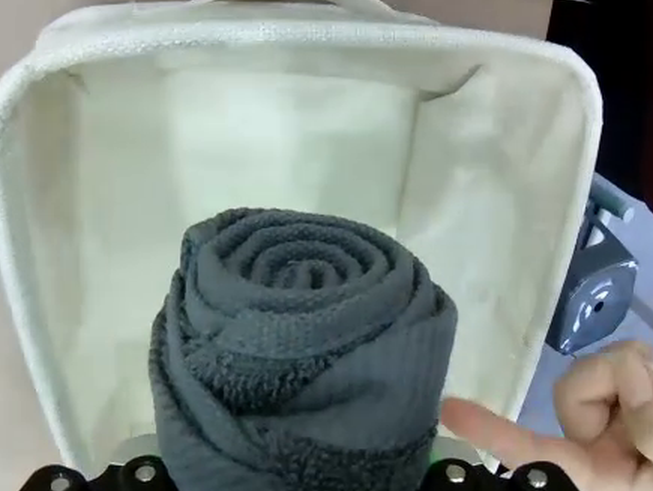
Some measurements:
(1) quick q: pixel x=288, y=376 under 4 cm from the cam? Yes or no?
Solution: no
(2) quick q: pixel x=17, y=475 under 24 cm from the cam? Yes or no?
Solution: no
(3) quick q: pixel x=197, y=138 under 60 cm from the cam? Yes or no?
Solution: yes
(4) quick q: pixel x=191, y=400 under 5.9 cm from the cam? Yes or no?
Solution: no
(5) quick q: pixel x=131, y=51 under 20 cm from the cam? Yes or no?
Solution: yes
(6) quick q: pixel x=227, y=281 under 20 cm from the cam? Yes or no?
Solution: yes
